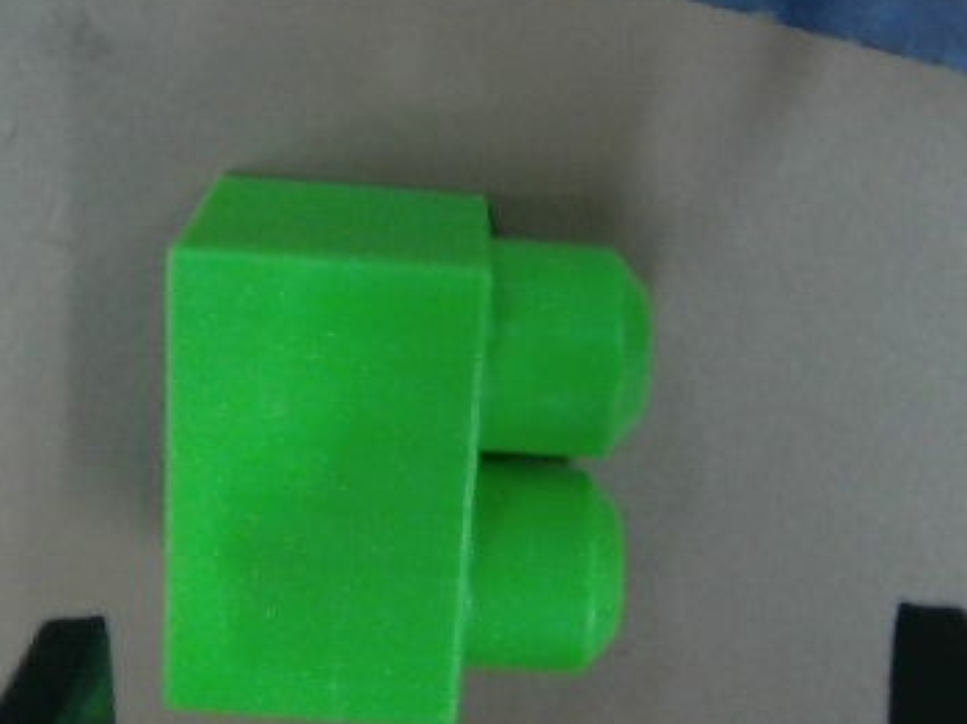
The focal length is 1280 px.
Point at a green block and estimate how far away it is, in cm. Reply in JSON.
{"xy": [367, 345], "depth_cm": 15.0}
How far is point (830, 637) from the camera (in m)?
0.19
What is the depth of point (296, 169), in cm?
17.6
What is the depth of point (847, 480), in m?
0.18
